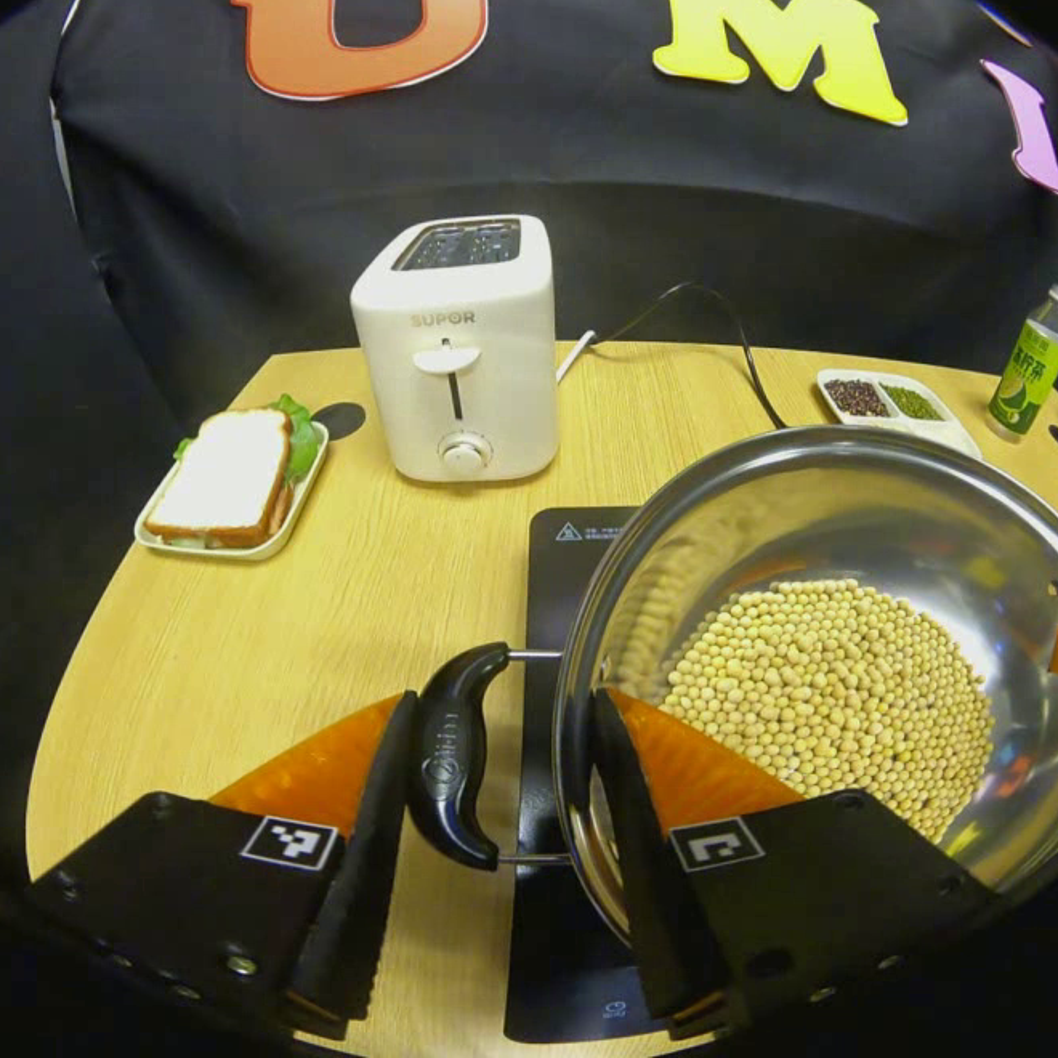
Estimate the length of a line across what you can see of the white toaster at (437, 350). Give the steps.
True span ≈ 11.0 cm
Edge pixels: (364, 354), (554, 344)
Apparent span = √((554 − 364)² + (354 − 344)²) = 190 px
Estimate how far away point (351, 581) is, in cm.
28.8
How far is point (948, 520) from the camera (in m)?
0.188
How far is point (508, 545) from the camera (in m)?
0.307
